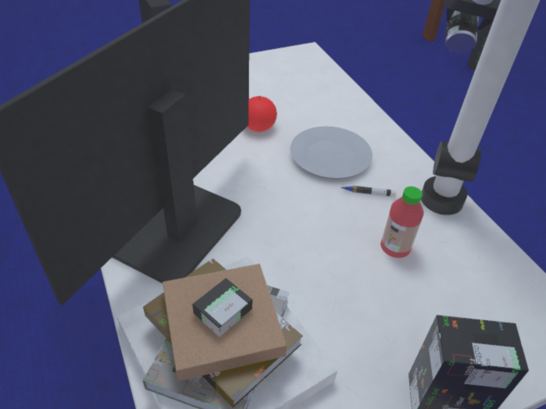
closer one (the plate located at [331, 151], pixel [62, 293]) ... pixel [62, 293]
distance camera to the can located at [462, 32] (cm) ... 121.9
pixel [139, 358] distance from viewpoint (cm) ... 71.3
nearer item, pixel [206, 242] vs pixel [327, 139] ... pixel [206, 242]
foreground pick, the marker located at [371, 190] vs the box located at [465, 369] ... box
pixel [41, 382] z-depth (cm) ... 153.1
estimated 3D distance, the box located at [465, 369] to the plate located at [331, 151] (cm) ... 60.0
